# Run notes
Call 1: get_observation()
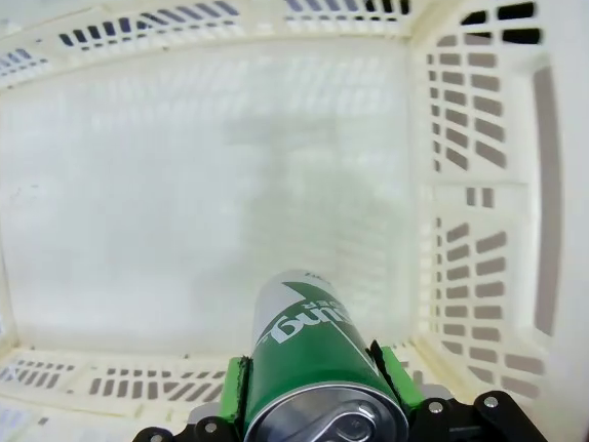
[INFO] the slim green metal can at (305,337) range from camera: 11.7 centimetres
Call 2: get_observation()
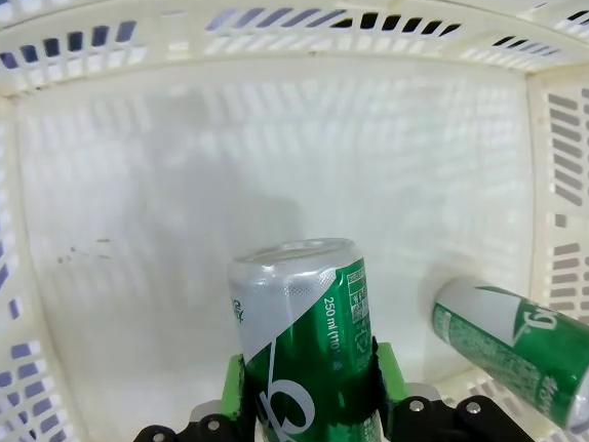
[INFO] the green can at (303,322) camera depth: 10.3 centimetres
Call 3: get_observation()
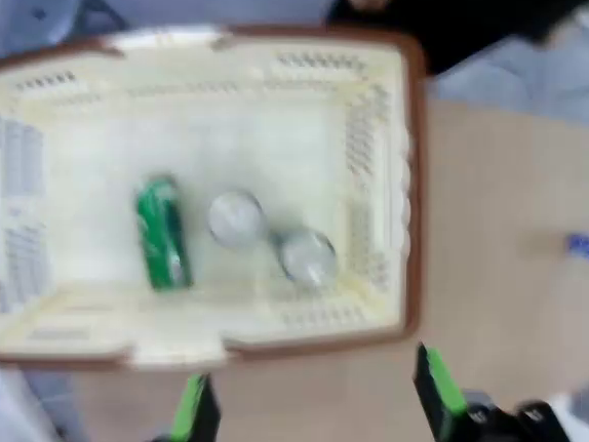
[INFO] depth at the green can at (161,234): 38.2 centimetres
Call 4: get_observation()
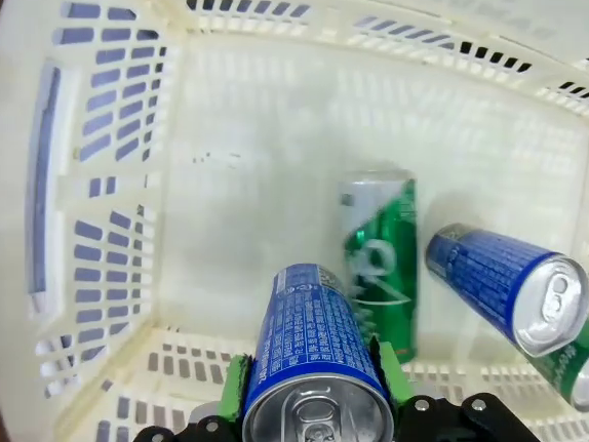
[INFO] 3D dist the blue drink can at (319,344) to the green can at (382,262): 10.6 centimetres
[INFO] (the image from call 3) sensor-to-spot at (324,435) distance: 50.1 centimetres
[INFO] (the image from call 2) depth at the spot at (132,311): 19.7 centimetres
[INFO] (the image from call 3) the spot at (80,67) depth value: 25.0 centimetres
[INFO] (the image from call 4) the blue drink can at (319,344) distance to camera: 11.6 centimetres
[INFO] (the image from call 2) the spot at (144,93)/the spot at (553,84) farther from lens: The spot at (553,84)
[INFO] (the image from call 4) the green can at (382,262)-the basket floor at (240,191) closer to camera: The green can
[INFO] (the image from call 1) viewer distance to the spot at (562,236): 10.8 centimetres
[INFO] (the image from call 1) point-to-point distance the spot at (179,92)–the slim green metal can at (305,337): 21.0 centimetres
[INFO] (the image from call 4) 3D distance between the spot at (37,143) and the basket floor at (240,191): 16.6 centimetres
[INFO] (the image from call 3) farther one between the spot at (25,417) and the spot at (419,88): The spot at (25,417)
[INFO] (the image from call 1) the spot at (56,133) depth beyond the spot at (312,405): 16.7 centimetres
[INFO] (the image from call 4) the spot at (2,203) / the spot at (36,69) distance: 5.0 centimetres
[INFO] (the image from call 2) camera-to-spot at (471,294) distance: 21.5 centimetres
